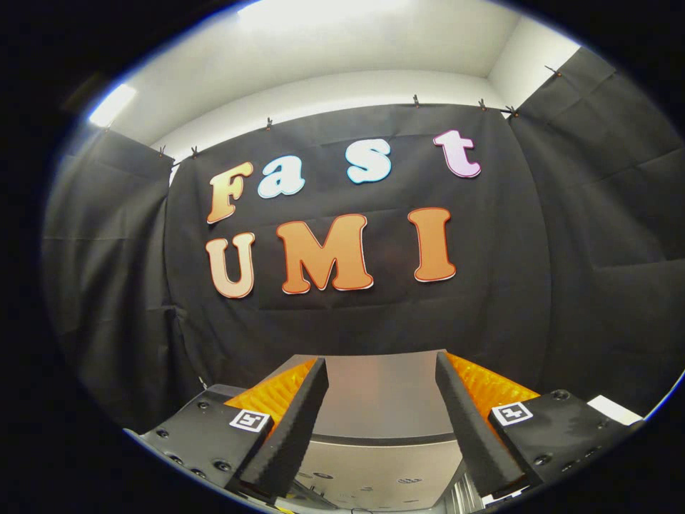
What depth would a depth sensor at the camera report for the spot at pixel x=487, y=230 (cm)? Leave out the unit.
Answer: 82.4
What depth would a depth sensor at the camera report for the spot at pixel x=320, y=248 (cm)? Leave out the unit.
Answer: 96.5
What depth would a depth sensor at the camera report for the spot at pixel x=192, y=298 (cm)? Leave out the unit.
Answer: 108.1
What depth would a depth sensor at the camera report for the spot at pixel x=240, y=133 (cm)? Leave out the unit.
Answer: 124.2
